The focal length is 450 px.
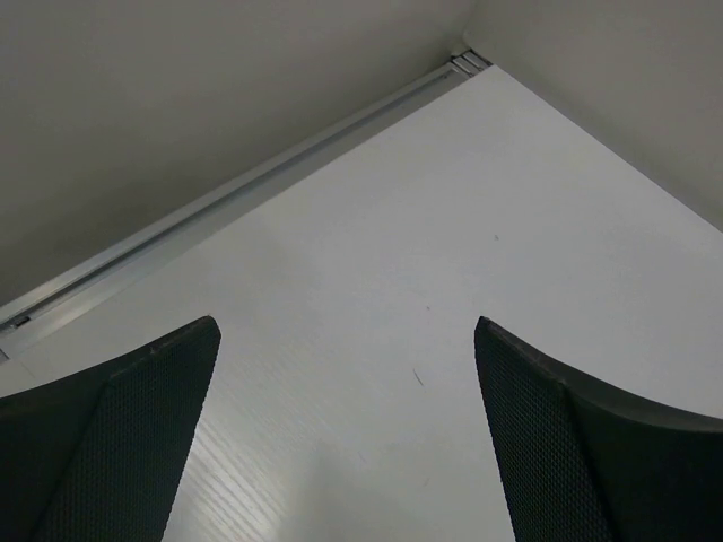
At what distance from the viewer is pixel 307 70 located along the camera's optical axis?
37.4 centimetres

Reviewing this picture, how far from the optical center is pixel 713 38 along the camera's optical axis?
465 mm

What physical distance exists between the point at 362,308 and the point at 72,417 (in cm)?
25.1

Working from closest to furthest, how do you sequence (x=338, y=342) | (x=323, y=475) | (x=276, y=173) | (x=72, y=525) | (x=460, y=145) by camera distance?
(x=72, y=525)
(x=323, y=475)
(x=338, y=342)
(x=276, y=173)
(x=460, y=145)

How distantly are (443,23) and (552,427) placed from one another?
1.816 feet

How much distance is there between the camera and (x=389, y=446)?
0.888ft

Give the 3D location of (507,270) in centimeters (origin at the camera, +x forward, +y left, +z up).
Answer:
(38.5, -12.7, 0.5)

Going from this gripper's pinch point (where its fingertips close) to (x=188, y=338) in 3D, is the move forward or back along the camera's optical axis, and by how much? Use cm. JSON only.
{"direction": "back", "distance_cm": 2.7}

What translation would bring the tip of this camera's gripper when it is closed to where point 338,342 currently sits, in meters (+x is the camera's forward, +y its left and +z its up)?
(0.150, 0.010, -0.028)

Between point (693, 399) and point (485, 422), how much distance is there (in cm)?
20.7

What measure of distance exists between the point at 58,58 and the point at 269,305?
0.176 meters

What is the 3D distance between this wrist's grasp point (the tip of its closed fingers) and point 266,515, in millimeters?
145

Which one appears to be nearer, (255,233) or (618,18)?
(255,233)

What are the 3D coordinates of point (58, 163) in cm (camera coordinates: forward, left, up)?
(25.2, 17.6, 6.6)

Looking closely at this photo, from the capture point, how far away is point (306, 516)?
0.778 ft

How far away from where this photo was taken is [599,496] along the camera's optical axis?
70mm

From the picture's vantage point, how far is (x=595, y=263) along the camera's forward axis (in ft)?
1.405

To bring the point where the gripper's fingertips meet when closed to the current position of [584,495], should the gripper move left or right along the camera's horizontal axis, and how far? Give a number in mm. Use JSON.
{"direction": "right", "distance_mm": 44}

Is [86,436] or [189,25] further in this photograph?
[189,25]

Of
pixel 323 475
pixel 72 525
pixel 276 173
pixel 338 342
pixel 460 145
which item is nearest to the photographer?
pixel 72 525

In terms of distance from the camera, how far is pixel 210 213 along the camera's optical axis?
0.340 m

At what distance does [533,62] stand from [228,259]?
51.0cm

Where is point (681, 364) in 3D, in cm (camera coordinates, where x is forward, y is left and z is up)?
(38.6, -28.3, -7.7)

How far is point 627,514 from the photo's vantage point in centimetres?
6.5

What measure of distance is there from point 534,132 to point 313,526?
487 mm

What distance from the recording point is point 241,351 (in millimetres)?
276

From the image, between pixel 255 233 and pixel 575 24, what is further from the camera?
pixel 575 24
